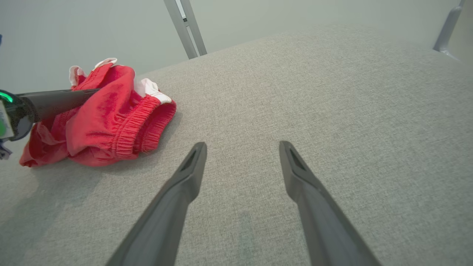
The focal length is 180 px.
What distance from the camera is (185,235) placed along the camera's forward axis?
152mm

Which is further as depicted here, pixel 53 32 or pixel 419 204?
pixel 53 32

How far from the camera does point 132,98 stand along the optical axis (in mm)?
205

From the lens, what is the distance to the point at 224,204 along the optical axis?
0.531ft

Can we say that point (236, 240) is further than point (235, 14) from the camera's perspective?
No

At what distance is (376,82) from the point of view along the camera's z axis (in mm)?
224

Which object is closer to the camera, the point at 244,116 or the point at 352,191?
the point at 352,191

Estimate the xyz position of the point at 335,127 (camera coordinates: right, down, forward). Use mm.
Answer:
(104, -4, 191)

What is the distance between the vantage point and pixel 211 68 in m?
0.339

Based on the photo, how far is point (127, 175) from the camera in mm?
202

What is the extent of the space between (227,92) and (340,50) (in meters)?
0.199

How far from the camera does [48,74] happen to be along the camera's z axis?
666mm

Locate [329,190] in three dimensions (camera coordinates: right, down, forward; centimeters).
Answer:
(7.9, 5.0, 15.2)

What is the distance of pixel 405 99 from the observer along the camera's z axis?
0.197 m

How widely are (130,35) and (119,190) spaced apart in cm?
65.9

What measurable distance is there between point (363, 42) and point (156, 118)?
34.9 cm

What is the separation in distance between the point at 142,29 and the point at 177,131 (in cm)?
60.0
